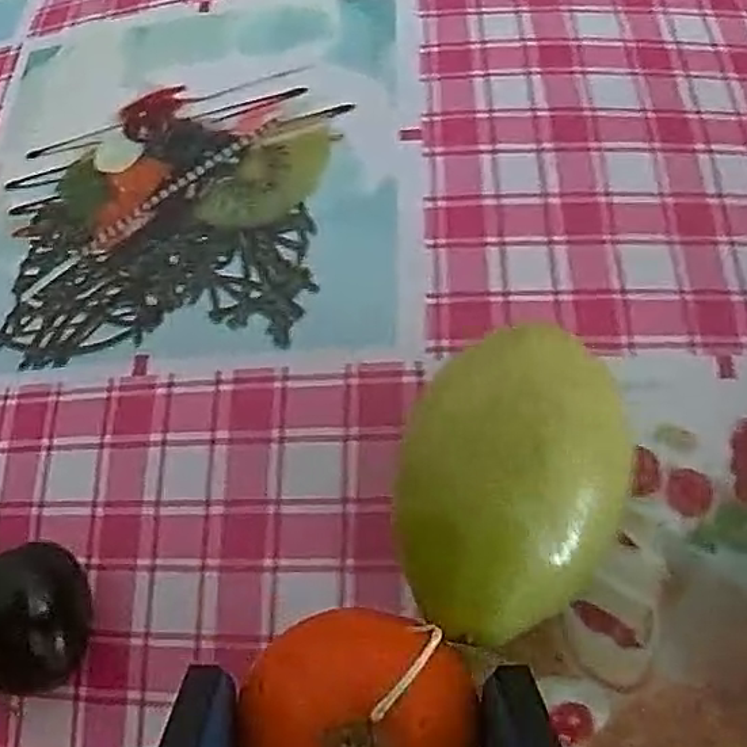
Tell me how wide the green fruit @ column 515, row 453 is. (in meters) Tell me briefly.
About 0.036 m.
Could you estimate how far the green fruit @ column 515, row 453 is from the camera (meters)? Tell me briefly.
I'd estimate 0.121 m.
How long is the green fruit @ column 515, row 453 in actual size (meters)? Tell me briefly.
Probably 0.052 m.
